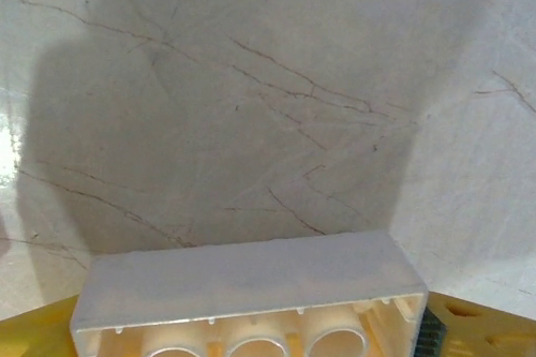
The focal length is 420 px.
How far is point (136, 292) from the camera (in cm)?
8.0
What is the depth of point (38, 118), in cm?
7.8
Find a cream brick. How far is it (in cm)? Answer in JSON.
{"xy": [248, 312], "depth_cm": 7.5}
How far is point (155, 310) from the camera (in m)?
0.076
